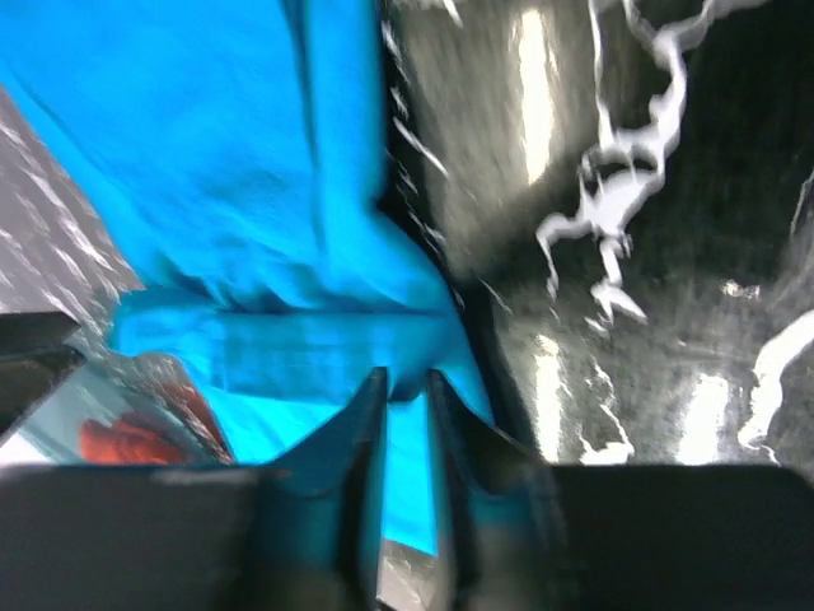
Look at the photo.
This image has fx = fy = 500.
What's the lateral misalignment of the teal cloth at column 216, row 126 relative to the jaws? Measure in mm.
left 58 mm
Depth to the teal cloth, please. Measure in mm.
151 mm
